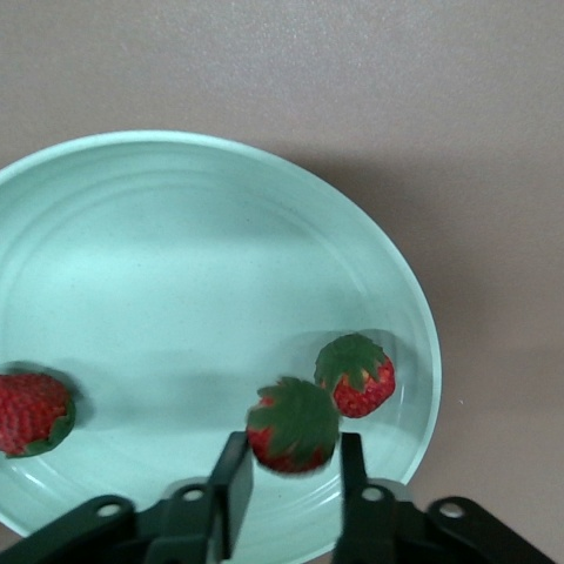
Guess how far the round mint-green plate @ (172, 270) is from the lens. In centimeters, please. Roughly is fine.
18 cm
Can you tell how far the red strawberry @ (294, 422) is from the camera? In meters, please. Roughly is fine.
0.14 m
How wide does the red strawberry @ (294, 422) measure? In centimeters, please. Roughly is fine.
3 cm
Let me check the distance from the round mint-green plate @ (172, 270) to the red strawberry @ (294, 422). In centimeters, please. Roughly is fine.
8 cm
